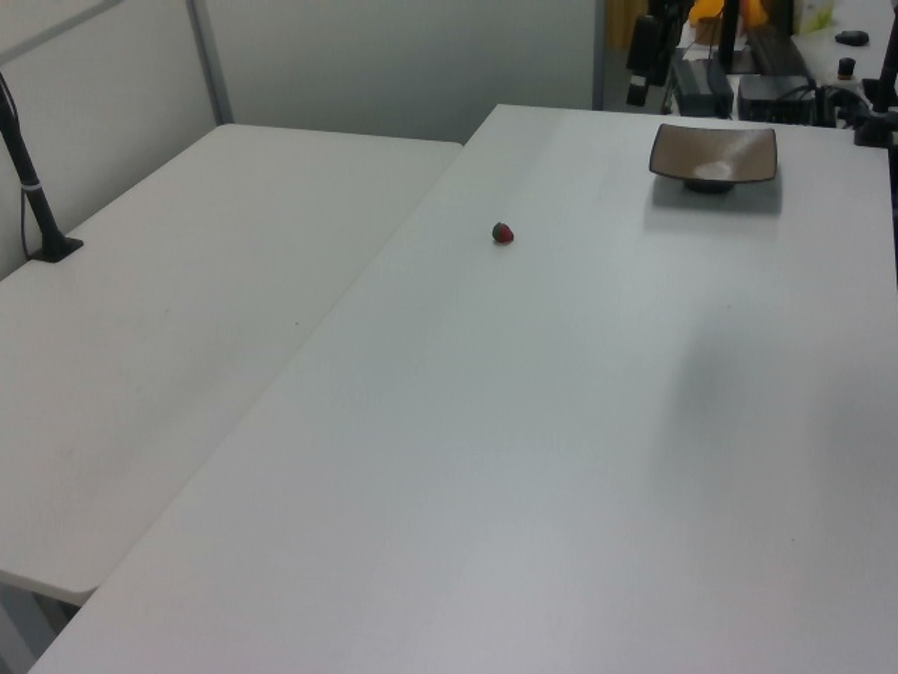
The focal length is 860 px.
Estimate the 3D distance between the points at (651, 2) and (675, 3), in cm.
2.6
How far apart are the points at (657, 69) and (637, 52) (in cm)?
9.8
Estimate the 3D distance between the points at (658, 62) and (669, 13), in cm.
9.4
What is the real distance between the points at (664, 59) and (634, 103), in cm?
9.8
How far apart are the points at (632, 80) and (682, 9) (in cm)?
12.5
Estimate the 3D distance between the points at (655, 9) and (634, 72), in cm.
7.1
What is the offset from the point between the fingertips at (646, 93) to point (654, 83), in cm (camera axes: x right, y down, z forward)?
1.8, -2.2, 3.3
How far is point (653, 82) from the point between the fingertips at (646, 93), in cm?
4.4
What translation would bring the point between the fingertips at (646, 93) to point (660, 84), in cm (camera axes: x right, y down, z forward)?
2.5, -1.9, 3.0
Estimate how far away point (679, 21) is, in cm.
100.1
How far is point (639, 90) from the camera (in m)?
0.997
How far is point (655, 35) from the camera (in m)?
0.948
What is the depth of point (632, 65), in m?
0.969
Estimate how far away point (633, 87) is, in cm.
99.8
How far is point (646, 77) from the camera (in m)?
0.993
